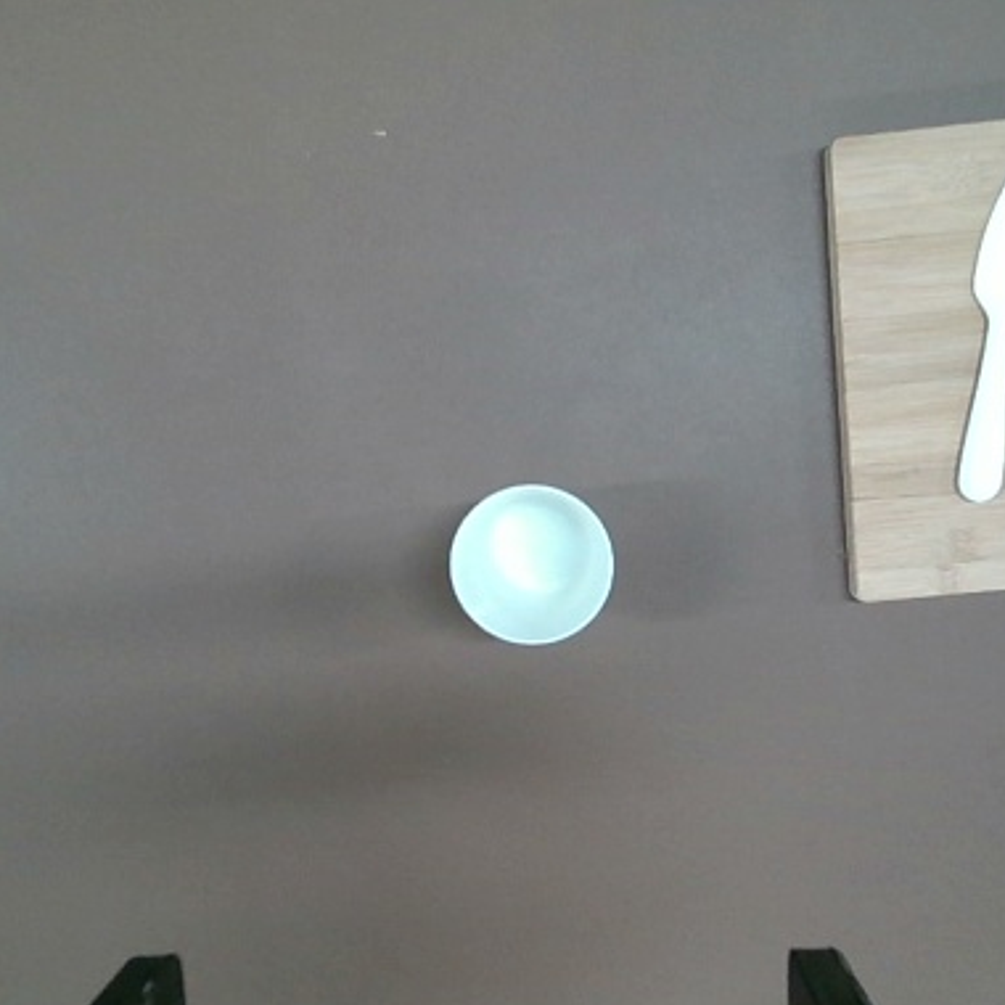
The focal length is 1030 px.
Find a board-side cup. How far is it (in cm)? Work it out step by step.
Position in the image: (535, 567)
Opposite edges: (448, 564), (612, 564)
Apparent span = 612 − 448 = 164 px
True span ≈ 7.9 cm
Depth = focal length × true span / apparent span = 1030 × 7.9 / 164 = 49.6 cm
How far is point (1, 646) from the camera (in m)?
0.581
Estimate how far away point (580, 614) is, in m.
0.501
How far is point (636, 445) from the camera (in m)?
0.555
